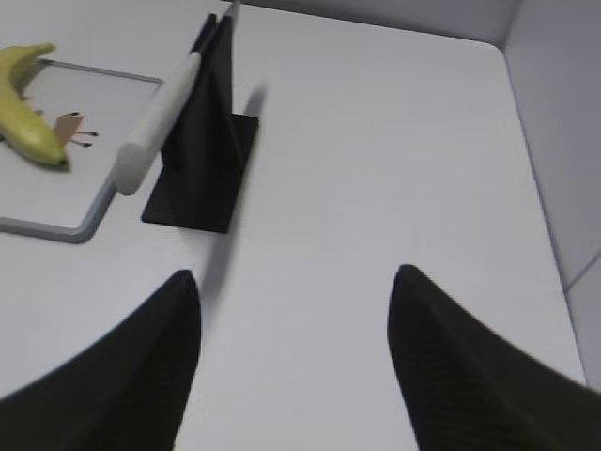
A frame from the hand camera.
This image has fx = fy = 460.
Q1. Project the fingertip-to-handle at pixel x=155, y=123 vector onto the approach axis: how long is it (millimeters)?
A1. 181 mm

Q2. Check the distance from my fingertips to the stand at pixel x=202, y=169. Give it in millimeters.
A2. 298 mm

Q3. Right or left: which way to slide the gripper toward the handle at pixel x=155, y=123?
A3. Left

